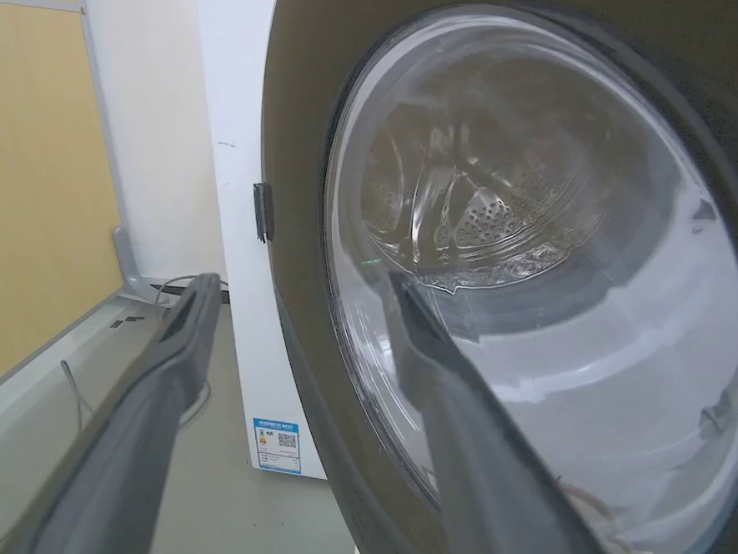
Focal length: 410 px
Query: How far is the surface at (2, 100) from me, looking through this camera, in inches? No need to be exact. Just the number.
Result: 26
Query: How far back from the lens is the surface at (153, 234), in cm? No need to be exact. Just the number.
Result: 105
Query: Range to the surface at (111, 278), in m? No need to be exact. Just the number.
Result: 0.99
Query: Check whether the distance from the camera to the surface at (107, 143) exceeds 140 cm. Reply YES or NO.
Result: NO
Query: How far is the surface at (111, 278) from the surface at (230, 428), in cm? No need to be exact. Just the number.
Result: 57
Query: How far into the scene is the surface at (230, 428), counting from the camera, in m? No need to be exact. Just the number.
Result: 0.75
